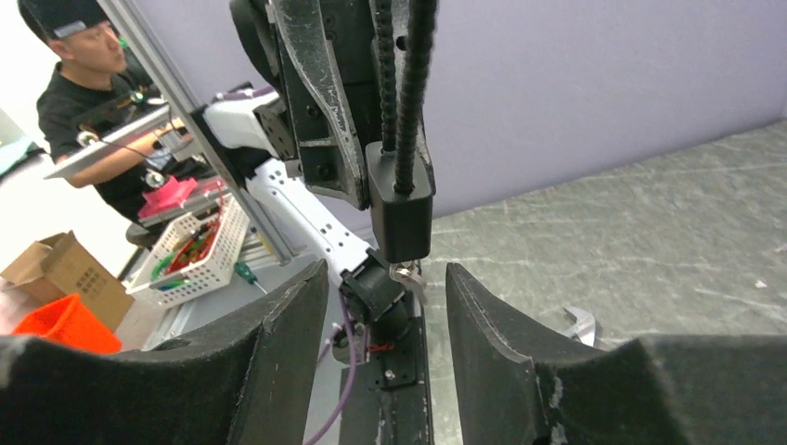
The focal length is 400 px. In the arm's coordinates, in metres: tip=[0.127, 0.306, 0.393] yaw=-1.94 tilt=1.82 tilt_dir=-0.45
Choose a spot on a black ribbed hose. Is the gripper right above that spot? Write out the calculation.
Black ribbed hose: pixel (406, 164)
Where the gripper would land: (385, 271)
Error right in the picture ~ 0.020 m
Error up in the picture ~ 0.000 m
Picture right, in the arm's axes = (cos(yaw), sin(yaw)) = (cos(-1.94), sin(-1.94)) = (-0.361, -0.933)
Picture up, in the arm's axes = (-sin(yaw), cos(yaw)) = (0.933, -0.361)
Move = error right * picture right + error up * picture up = 0.020 * (-0.361, -0.933) + 0.000 * (0.933, -0.361) = (-0.007, -0.019) m
Goal = tip + move = (0.127, 0.306) + (-0.007, -0.019) = (0.120, 0.287) m
Length of the move = sqrt((-0.007)**2 + (-0.019)**2) = 0.02025 m
Lined up (within 0.02 m)? 0.02025 >= 0.02, so no
